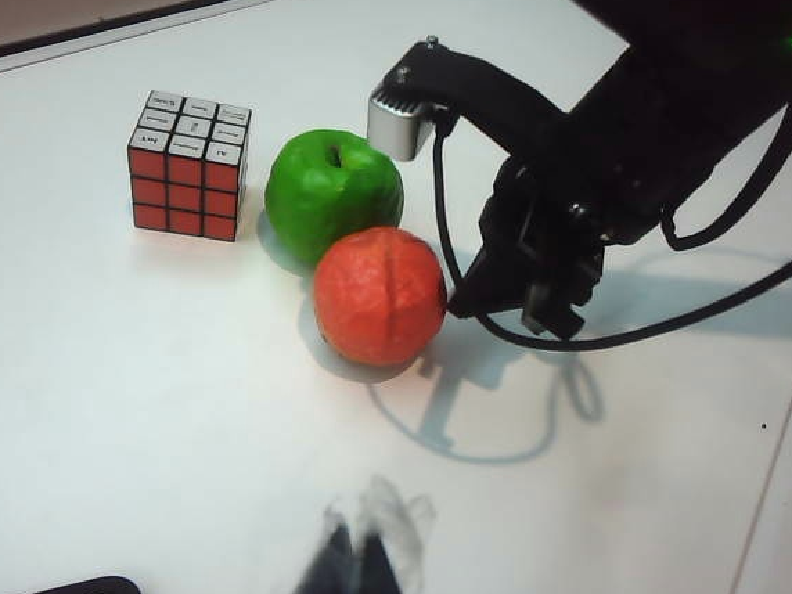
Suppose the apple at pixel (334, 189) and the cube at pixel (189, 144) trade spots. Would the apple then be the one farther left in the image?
yes
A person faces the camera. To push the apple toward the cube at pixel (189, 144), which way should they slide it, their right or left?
right
